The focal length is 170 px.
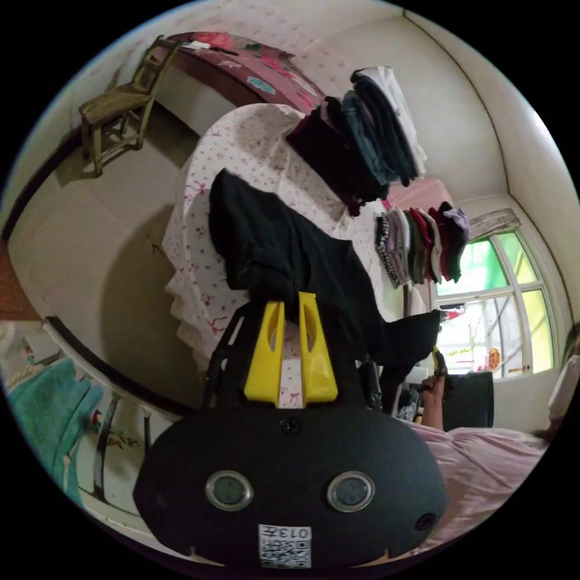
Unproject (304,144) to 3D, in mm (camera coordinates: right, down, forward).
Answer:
(41, -461, 403)

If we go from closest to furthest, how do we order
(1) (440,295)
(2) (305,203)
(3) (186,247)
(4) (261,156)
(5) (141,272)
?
(3) (186,247) → (4) (261,156) → (2) (305,203) → (5) (141,272) → (1) (440,295)

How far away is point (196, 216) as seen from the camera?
232 mm

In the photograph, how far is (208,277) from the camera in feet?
0.794

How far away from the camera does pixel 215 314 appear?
244 millimetres

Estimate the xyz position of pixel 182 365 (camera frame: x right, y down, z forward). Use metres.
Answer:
(-0.676, 0.437, 0.883)

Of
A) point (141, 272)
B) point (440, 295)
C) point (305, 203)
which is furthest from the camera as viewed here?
point (440, 295)

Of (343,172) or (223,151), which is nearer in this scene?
(223,151)

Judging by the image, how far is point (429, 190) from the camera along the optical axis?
1679mm

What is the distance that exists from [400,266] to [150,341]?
1487mm

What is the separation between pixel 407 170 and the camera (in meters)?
0.382

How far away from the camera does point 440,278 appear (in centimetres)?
77.0

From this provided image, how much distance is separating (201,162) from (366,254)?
2.190 feet

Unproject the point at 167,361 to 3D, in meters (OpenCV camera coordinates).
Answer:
(-0.751, 0.402, 0.821)

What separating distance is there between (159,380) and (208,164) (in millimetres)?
1121

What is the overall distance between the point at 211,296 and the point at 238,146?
34.5 centimetres

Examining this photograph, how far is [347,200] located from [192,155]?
0.539 metres

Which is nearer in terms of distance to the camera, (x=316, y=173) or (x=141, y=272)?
(x=316, y=173)

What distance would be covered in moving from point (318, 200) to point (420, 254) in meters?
0.602

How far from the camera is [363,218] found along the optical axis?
0.727 meters

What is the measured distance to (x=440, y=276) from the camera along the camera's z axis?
2.450ft

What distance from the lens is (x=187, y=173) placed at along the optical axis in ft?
0.725

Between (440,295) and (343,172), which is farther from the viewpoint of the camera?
(440,295)
